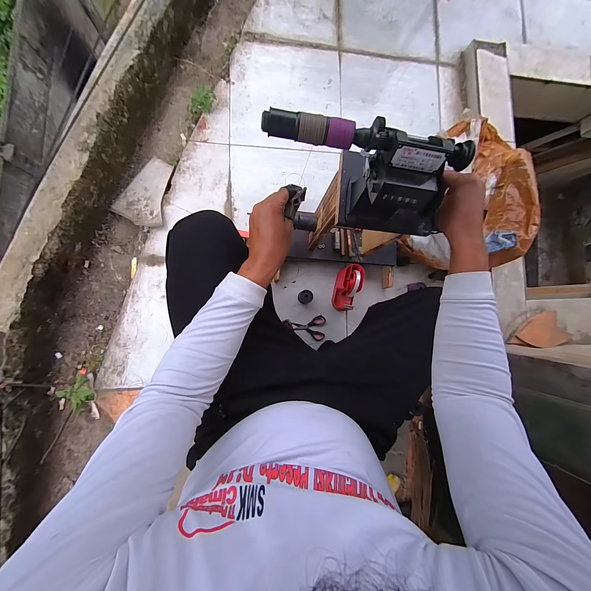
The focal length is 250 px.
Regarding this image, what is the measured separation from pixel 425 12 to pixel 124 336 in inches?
65.19

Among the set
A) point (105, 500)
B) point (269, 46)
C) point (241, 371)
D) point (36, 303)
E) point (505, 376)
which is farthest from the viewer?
point (269, 46)

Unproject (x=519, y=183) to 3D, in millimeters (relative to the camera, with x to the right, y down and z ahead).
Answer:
(678, -338, 759)

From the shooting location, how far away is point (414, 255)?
33.41 inches

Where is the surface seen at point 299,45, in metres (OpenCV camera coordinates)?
(0.014, -0.918, 0.923)

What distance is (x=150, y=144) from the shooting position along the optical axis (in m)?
0.867

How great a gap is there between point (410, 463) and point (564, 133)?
1.790 meters

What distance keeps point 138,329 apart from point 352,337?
0.655m

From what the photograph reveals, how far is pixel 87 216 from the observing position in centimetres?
74.2

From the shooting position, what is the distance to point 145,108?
2.699 ft

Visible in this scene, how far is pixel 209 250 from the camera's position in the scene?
47.3cm

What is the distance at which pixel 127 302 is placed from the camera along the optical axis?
2.570 ft

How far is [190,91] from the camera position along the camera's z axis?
0.904 meters

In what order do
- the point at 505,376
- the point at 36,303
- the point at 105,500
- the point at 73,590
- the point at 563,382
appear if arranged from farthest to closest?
the point at 36,303 → the point at 563,382 → the point at 505,376 → the point at 105,500 → the point at 73,590

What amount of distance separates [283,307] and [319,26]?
1.044 meters

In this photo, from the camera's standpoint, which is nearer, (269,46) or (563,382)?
(563,382)

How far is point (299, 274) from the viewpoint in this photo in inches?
33.88

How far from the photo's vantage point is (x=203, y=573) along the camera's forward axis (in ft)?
0.611

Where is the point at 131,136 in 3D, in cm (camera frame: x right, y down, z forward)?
(-52.9, -51.0, 80.7)

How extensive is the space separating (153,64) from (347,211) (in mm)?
845

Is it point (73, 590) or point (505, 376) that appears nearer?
point (73, 590)

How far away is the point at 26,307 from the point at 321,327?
823mm

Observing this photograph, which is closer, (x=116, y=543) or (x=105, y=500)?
(x=116, y=543)
